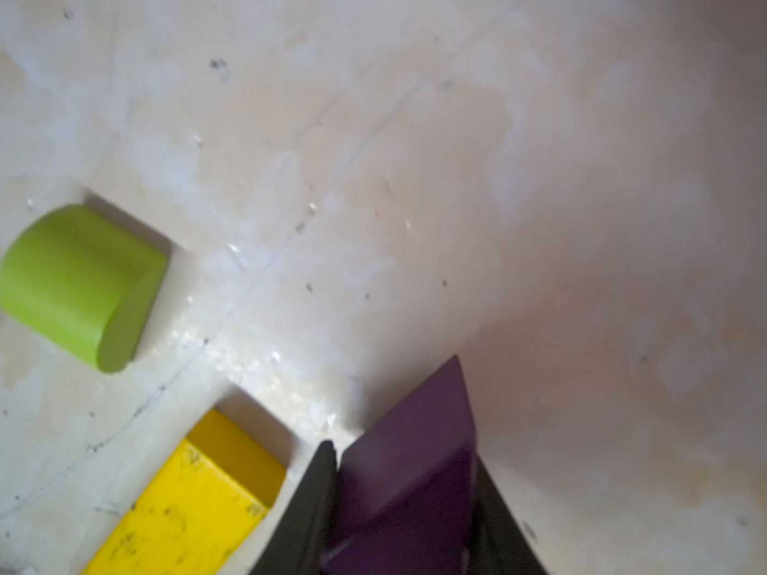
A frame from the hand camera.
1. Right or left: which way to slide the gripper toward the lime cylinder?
Left.
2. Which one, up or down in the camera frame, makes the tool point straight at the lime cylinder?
Up.
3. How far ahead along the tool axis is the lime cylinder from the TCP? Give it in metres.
Approximately 0.016 meters.
